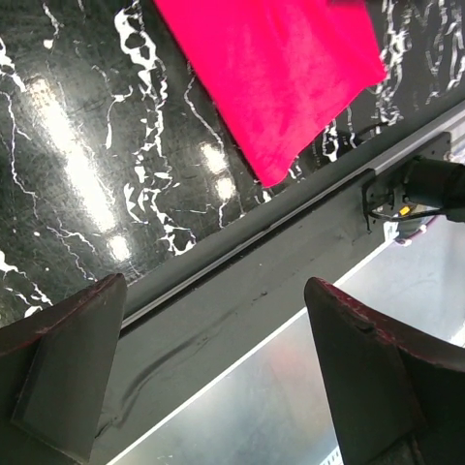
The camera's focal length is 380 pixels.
Query: Given the gripper's current pointing direction, how far ahead of the fingertips is the pink cloth at (280,65)?
Result: 27 centimeters
Query: Am I to the right of the pink cloth at (280,65), meaning I should slide left?
Result: no
